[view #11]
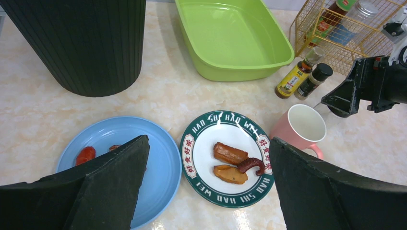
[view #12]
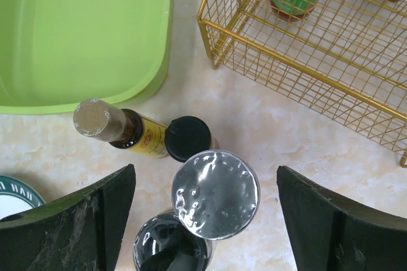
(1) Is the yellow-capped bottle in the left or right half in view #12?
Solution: left
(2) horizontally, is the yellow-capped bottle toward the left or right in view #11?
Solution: right
